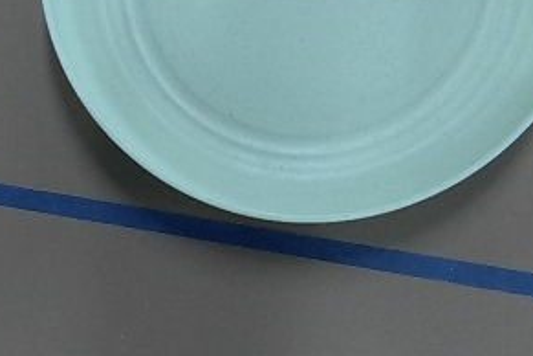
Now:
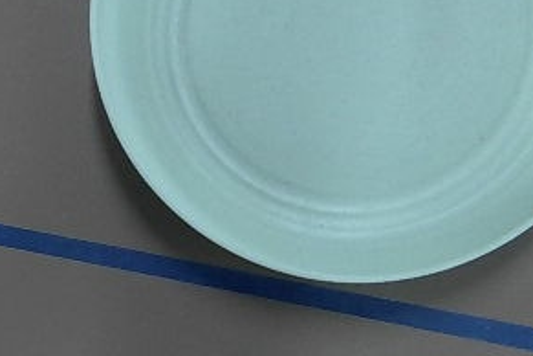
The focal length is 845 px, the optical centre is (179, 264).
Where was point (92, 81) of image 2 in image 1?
[46, 27]
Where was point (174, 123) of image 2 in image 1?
[130, 67]
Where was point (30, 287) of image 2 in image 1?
out of view
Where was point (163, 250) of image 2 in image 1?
[120, 198]
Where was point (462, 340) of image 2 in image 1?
[427, 281]
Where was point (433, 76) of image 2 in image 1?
[392, 12]
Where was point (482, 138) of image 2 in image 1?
[443, 74]
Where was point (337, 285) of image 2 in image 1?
[300, 229]
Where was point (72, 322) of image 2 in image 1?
[31, 274]
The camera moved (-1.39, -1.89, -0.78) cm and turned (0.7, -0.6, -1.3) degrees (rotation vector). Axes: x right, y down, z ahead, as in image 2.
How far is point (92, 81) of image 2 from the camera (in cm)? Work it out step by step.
Match in image 1: (46, 27)
Lens distortion: small
With the camera's turn undone = (46, 27) rotated by (-0.7, 0.6, 1.3) degrees = (61, 36)
Parallax in y = 36 - 81 = -45 px
Pixels from centre = 36 - 264 = -228 px
Depth = (focal length * move down - pixels from centre * move ahead) / parallax = (845 * (-1.89) - (-228) * (-0.78)) / (-45) = (-1597.05 - 177.84) / (-45) = -1774.89 / (-45) = 39.4 cm
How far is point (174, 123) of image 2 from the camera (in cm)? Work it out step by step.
Match in image 1: (130, 67)
Lens distortion: small
With the camera's turn undone = (130, 67) rotated by (-0.7, 0.6, 1.3) degrees = (143, 77)
Parallax in y = 77 - 123 = -46 px
Pixels from centre = 77 - 264 = -187 px
Depth = (focal length * move down - pixels from centre * move ahead) / parallax = (845 * (-1.89) - (-187) * (-0.78)) / (-46) = (-1597.05 - 145.86) / (-46) = -1742.91 / (-46) = 37.9 cm
